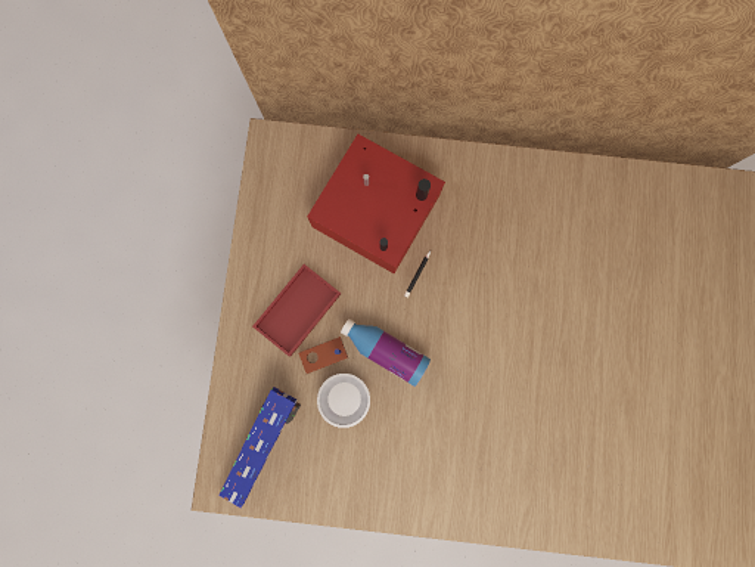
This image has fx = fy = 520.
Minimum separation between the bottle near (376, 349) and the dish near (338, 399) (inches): 1.5
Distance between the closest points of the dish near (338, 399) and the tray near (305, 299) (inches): 3.2
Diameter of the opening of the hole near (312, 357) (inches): 0.8
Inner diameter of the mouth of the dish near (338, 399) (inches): 3.4
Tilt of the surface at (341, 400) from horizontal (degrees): 0
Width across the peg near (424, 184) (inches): 0.8
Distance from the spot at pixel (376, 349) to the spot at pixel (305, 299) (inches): 6.7
